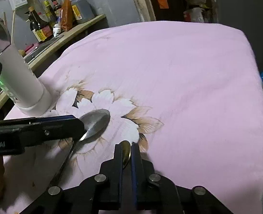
| additional distance the bottle labels at x=46, y=32 beyond the spot at x=175, y=43 (cm) | 46 |
| depth to the spot at x=216, y=85 (cm) | 16 |
| viewer distance to the spot at x=162, y=2 (cm) | 113 |
